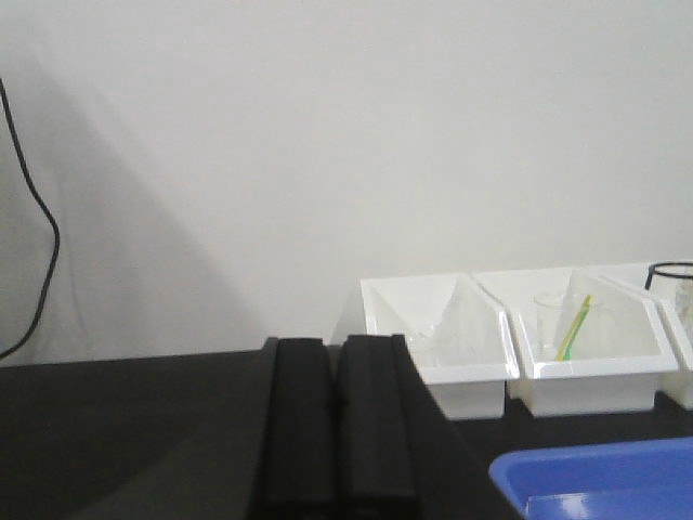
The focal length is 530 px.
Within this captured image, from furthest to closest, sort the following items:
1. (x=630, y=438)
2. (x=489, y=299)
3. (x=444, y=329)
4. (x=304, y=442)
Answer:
(x=444, y=329) → (x=489, y=299) → (x=630, y=438) → (x=304, y=442)

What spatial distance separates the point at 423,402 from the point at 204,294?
78.1cm

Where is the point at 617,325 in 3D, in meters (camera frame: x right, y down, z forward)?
(0.333, 0.099, 0.614)

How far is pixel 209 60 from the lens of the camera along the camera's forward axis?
0.79m

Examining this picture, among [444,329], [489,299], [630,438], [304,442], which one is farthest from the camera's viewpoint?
[444,329]

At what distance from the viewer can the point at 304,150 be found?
2.633 feet

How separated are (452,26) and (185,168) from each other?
1.454 feet

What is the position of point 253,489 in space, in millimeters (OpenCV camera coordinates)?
(-9, 31, 67)

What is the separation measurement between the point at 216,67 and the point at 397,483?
79.1 centimetres

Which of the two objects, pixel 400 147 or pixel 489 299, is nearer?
pixel 489 299

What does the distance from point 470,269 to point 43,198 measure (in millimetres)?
662

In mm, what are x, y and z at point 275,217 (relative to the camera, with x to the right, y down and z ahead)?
(-80, -33, 819)

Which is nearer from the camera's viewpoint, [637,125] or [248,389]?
[248,389]

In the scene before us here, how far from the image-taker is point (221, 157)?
80.8cm

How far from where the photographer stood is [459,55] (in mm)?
774

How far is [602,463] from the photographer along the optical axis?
17.38 inches

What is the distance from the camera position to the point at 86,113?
0.80 metres

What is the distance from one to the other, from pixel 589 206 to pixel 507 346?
0.35m

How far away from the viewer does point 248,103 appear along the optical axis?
79.5 centimetres

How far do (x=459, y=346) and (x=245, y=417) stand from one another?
613 millimetres

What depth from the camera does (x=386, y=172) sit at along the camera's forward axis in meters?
0.80

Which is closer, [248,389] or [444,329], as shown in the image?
[248,389]

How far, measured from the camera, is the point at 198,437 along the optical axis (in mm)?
81
